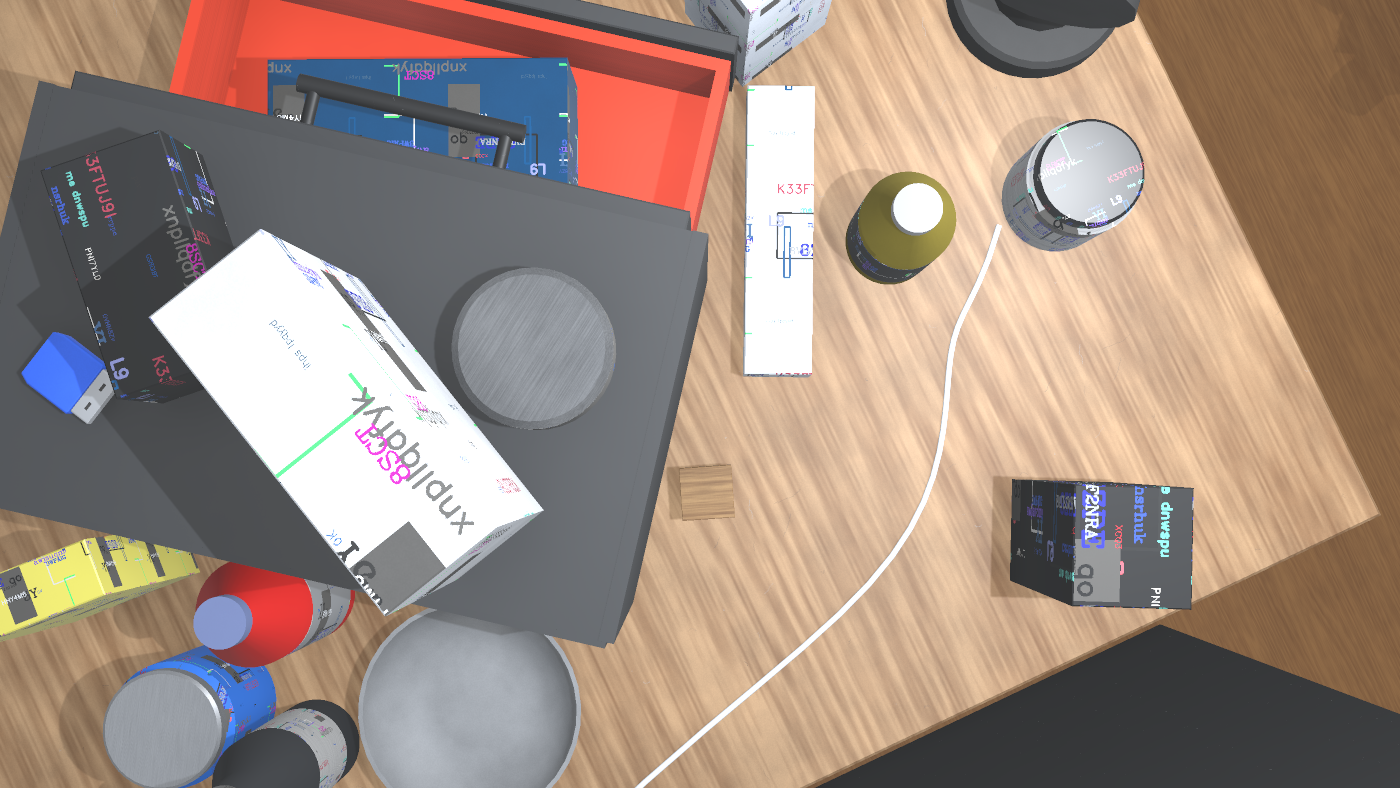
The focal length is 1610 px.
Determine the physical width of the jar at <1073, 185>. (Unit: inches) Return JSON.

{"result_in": 2.8}

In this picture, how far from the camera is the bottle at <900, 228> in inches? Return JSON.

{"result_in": 38.4}

